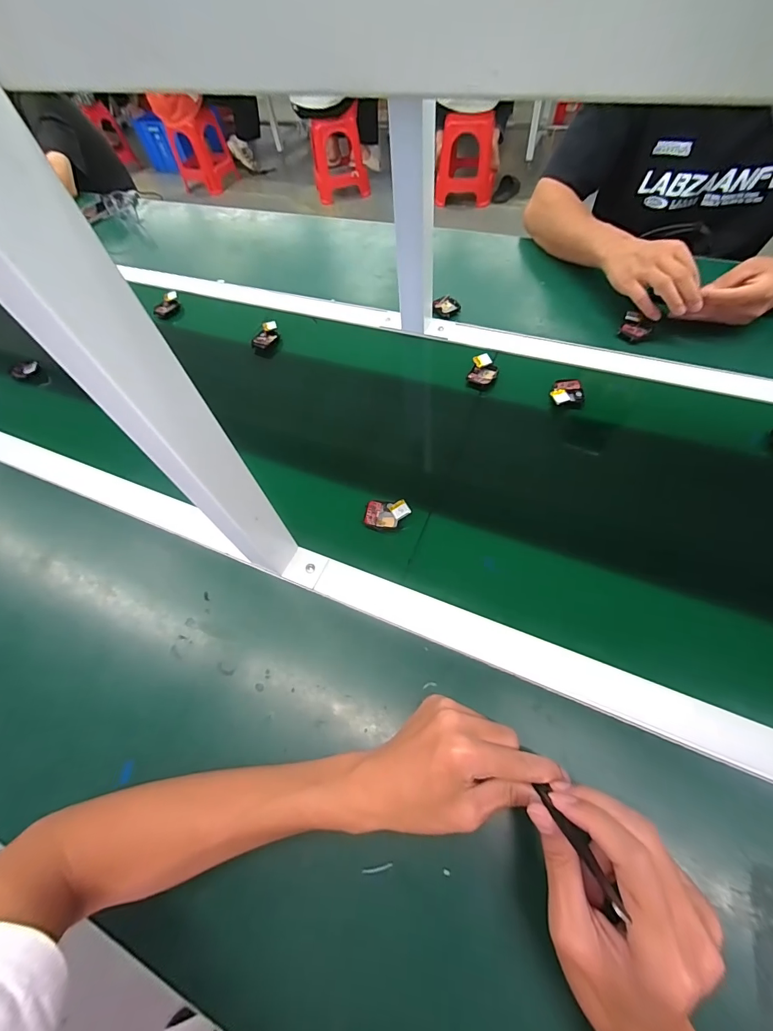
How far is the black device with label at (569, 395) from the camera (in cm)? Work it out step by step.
Opposite edges: (549, 394), (584, 394)
True size ≈ 4.7 cm
Apparent size = 584 - 549 = 35 px
Focal length ≈ 390 px
Depth = focal length * true size / apparent size = 390 * 4.7 / 35 = 52.4 cm
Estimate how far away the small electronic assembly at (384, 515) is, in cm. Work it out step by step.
Opposite edges: (364, 515), (411, 513)
True size ≈ 5.5 cm
Apparent size = sqrt((411 - 364)^2 + (515 - 513)^2) = 47 px
Depth = focal length * true size / apparent size = 390 * 5.5 / 47 = 45.6 cm
